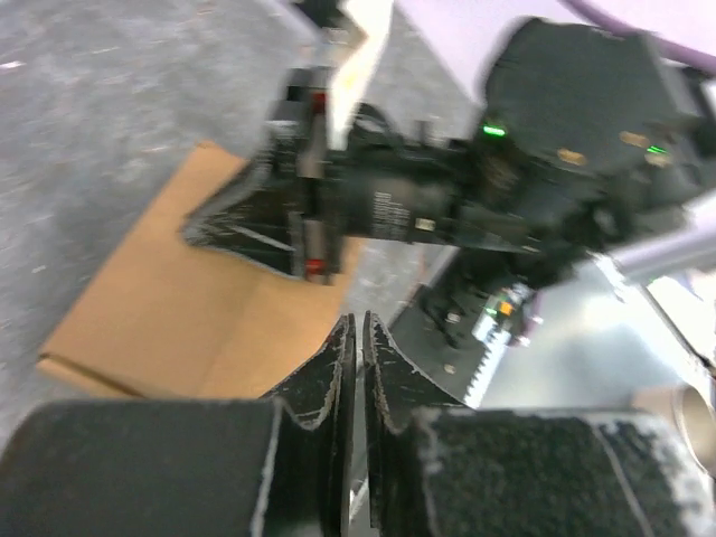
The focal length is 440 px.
closer to camera: pixel (297, 385) or pixel (82, 227)? -> pixel (297, 385)
Estimate depth: pixel (518, 333). Answer in centimeters. -> 52.9
Can you tell me which is farther away, pixel (595, 57) or pixel (160, 297)? -> pixel (160, 297)
Is pixel (323, 368) in front of pixel (559, 140), as seen from the camera? Write 1 for yes and 0 for no. -> 1
